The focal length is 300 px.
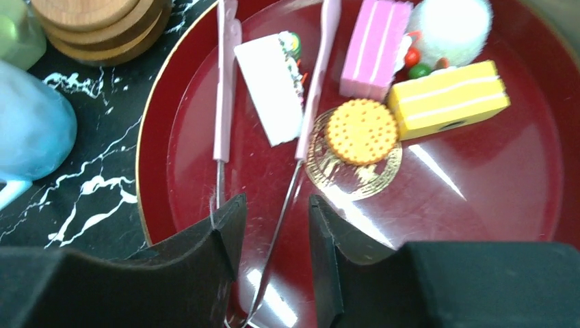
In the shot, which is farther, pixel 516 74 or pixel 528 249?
pixel 516 74

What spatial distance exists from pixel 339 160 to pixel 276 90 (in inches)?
2.61

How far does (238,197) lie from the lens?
139 millimetres

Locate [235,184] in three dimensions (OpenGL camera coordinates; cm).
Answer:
(-4.1, -1.3, -22.0)

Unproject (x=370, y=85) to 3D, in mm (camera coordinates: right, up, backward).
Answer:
(53, 54, -195)

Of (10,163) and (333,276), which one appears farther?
(10,163)

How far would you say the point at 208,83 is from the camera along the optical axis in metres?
0.238

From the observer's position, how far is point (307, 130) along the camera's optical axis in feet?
0.661

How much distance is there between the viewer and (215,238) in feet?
0.299

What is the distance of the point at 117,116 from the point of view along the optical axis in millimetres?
246

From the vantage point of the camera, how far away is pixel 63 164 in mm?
243

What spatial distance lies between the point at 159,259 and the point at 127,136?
207 millimetres

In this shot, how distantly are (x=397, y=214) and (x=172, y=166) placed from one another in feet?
0.555

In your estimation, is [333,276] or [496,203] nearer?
[333,276]

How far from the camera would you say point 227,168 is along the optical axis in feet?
0.732

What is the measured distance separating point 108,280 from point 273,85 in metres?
0.172

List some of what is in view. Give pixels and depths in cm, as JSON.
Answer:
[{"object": "white puff", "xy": [451, 27], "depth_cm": 19.5}, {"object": "yellow slice", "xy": [448, 99], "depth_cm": 18.5}, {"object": "round biscuit", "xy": [360, 131], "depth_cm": 20.4}, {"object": "white cake slice", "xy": [270, 89], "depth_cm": 19.8}, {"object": "pink slice", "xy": [375, 48], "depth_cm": 19.8}]

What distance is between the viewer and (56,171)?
0.798ft
